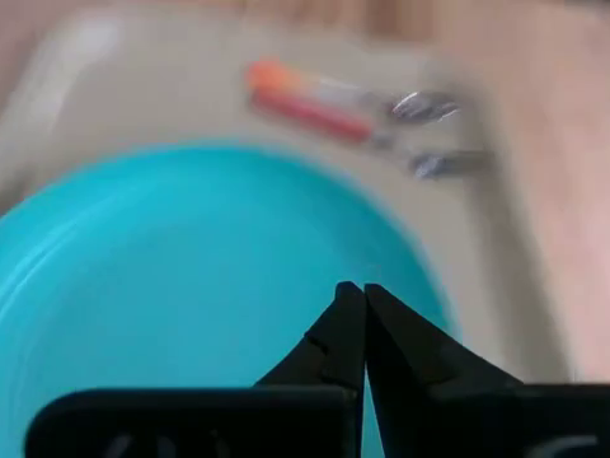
Question: the camera and the spot at <191, 260> more than 430 millimetres apart?
(a) No
(b) Yes
Answer: a

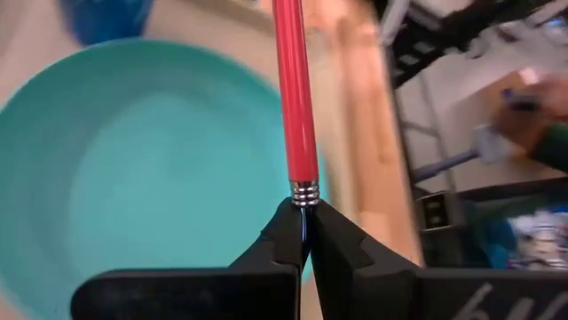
Question: the camera and the spot at <65, 249> more than 110 millimetres apart?
(a) No
(b) Yes
Answer: b

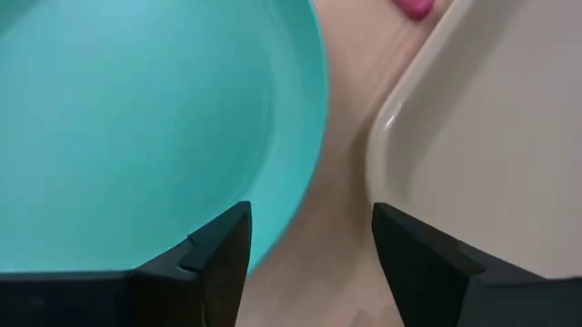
Question: the camera and the spot at <134, 34> more than 380 millimetres apart?
(a) Yes
(b) No
Answer: b

